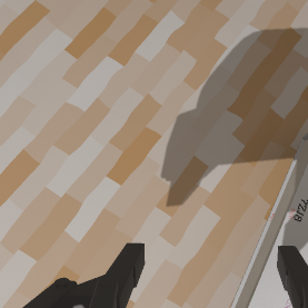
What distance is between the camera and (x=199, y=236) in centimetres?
19.3

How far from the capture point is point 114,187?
0.199 m

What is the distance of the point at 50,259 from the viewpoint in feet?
0.629

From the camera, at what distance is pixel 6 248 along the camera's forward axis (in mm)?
193

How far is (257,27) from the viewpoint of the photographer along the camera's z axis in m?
0.221

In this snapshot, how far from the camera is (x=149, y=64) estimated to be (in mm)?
215
